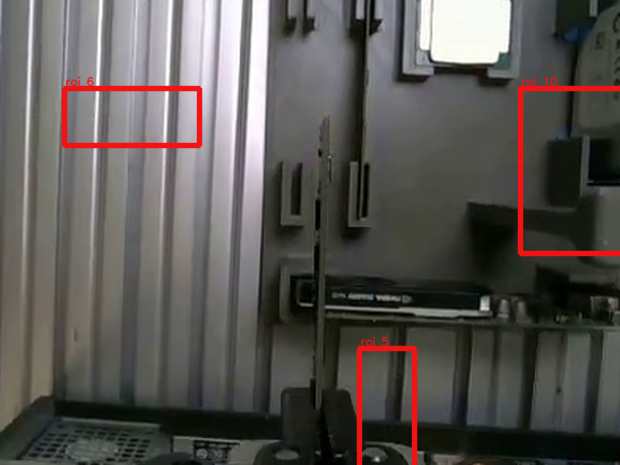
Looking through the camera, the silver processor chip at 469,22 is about 342 millimeters away.
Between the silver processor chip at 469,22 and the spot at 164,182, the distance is 191 millimeters.
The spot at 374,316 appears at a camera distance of 287 millimeters.
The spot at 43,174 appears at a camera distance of 347 millimeters.
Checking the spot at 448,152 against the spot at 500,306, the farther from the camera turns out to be the spot at 448,152.
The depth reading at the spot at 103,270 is 353 millimeters.
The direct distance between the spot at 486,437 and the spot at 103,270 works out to 240 millimeters.
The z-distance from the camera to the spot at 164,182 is 355 millimeters.
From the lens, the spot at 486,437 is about 362 millimeters away.
